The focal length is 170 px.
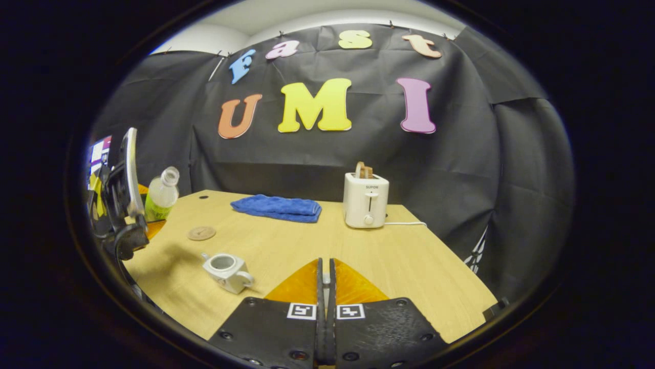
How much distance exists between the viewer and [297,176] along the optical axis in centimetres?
74.0

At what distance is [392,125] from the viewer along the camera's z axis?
0.589 m

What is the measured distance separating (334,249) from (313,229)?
130mm

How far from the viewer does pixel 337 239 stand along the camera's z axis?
0.423 m

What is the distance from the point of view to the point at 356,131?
64.2cm

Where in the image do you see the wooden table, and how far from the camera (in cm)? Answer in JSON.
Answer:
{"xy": [399, 261], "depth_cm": 30.4}

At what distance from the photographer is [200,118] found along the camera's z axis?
0.751 meters

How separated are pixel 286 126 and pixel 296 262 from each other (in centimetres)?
66.4

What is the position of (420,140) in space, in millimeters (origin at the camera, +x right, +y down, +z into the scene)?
(377, -226, 575)

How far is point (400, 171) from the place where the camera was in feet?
2.108

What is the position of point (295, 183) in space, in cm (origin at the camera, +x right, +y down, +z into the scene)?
(-15.9, -2.9, 75.1)

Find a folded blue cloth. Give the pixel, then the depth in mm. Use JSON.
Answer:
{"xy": [277, 208], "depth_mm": 574}

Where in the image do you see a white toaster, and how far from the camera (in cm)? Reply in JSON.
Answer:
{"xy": [364, 201], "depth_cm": 46.4}

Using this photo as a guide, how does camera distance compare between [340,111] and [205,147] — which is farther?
[205,147]

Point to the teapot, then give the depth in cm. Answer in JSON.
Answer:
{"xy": [228, 271], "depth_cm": 17.6}

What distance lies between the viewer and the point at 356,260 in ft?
1.065

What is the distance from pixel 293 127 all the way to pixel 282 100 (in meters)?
0.196

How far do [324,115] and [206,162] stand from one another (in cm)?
81.2

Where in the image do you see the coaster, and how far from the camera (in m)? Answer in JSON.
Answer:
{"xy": [201, 233], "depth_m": 0.348}

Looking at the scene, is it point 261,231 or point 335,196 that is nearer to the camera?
point 261,231

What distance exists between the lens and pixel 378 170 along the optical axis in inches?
26.12

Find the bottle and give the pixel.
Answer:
(161, 197)

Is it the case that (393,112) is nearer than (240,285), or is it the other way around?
(240,285)
